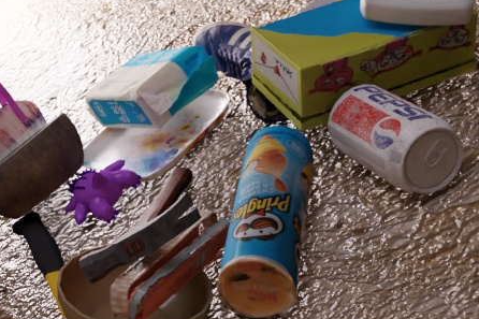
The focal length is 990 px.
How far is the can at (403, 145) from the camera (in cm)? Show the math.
Edges: (332, 108), (458, 173)
Physical span ≈ 14.2 cm
Span in pixels = √((458 − 332)² + (173 − 108)²) = 142 px
Distance from the camera = focal length × physical span / span in pixels = 990 × 14.2 / 142 = 99.0 cm
